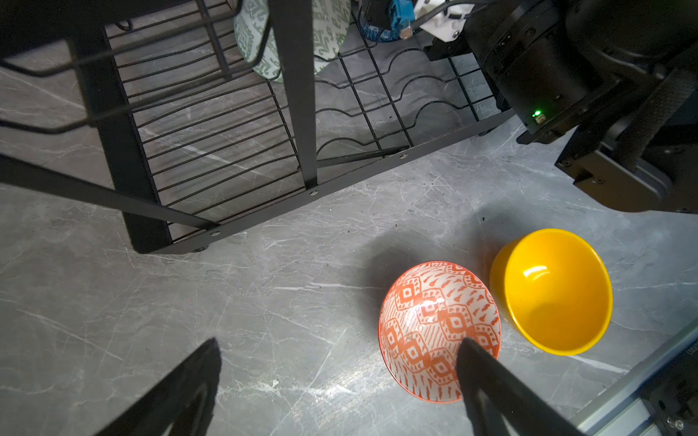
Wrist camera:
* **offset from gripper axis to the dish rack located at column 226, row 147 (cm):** 13.0 left, then 2.4 up
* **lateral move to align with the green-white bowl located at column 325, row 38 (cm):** 1.3 left
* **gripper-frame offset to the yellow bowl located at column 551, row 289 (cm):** 23.9 right, then 10.7 down, then 14.5 forward
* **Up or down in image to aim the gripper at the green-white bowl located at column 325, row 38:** up
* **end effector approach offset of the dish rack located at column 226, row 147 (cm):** 22.9
